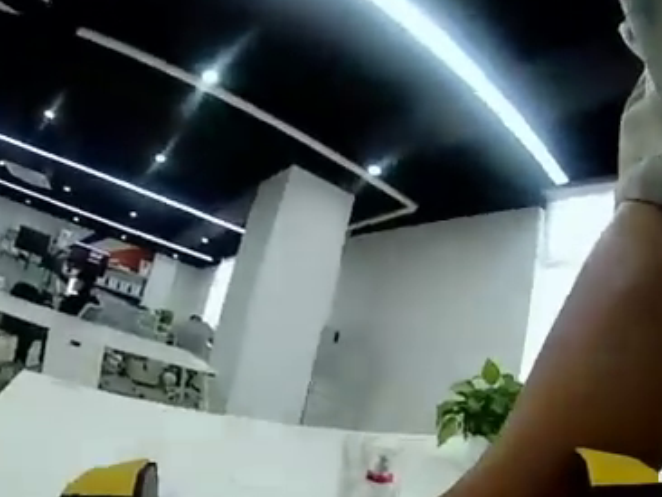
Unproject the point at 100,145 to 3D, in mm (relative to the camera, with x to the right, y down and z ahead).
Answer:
(-2779, -1300, 3893)

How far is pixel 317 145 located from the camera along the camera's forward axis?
288.2cm

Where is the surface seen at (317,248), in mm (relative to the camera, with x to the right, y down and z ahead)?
(-116, 0, 3284)

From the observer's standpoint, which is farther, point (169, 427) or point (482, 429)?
point (482, 429)

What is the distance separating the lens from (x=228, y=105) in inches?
120.11

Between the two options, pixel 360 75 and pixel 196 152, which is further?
pixel 196 152

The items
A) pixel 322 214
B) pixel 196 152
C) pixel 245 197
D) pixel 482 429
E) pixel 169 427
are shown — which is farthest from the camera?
pixel 245 197

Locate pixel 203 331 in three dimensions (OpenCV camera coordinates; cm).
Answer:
(-141.2, 88.7, 397.3)

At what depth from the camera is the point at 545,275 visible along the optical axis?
8.174ft

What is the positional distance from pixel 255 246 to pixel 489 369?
8.012 feet

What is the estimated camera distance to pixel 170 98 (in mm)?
3066

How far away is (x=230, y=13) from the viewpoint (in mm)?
2110

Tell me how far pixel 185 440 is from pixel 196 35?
8.471 feet

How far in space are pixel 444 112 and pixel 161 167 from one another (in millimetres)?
3215

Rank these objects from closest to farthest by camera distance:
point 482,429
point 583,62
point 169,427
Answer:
1. point 169,427
2. point 482,429
3. point 583,62

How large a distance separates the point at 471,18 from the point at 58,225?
253.30 inches

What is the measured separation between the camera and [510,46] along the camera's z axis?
1.849 m

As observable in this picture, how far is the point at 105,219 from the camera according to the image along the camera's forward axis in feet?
18.428

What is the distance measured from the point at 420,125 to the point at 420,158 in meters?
0.387

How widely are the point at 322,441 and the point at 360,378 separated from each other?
240.4 cm

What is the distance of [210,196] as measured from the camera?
455.8cm

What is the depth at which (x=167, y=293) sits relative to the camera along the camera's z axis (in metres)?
5.786

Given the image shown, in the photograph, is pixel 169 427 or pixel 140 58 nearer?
pixel 169 427
